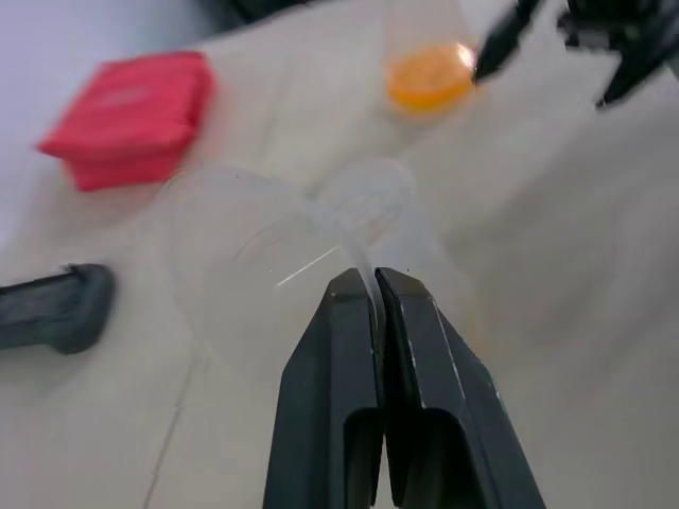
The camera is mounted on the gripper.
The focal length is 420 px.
Seen from the camera, the point at (160, 434) lies at a depth of 11.8 inches.
The camera is separated from the point at (493, 50) by 10.9 inches.
The distance from the camera to the point at (427, 123) comes out to 15.9 inches.
The point at (523, 183) appears at a camera distance of 12.6 inches.
